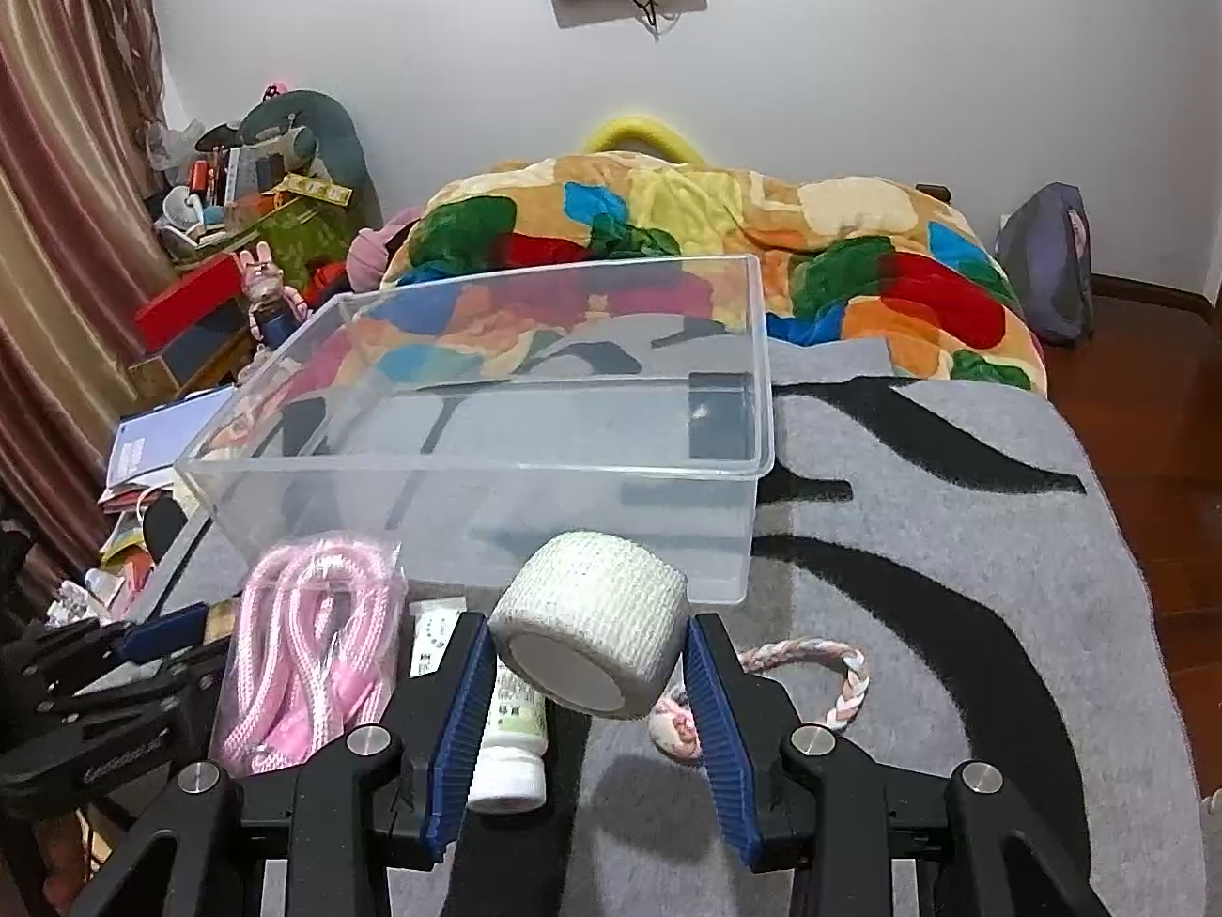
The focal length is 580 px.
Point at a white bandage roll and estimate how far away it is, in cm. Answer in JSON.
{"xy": [590, 636], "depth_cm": 10.2}
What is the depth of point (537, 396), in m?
0.331
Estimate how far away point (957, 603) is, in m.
0.181
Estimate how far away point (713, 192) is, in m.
0.761
